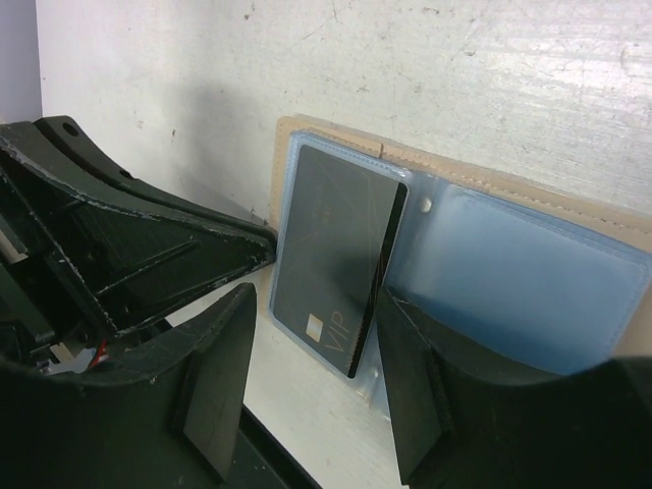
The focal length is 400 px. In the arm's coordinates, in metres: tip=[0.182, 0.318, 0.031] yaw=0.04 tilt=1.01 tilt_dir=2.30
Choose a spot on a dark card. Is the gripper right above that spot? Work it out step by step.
Dark card: at (344, 206)
Where the gripper would land: (346, 285)
Gap right in the image ≈ -0.002 m
Gap up in the image ≈ 0.031 m
Image right, in the arm's axes = (cos(yaw), sin(yaw)) = (cos(0.04), sin(0.04)) = (0.999, 0.040)
Image up, in the arm's axes = (-sin(yaw), cos(yaw)) = (-0.040, 0.999)
Move = gap right × image right + gap up × image up = -0.002 × (0.999, 0.040) + 0.031 × (-0.040, 0.999) = (-0.003, 0.031) m
Goal = tip + move = (0.182, 0.318) + (-0.003, 0.031) = (0.179, 0.349) m
Length of the move = √((-0.003)² + 0.031²) = 0.031 m
Lined up (within 0.02 m)? 0.031 ≥ 0.02, so no
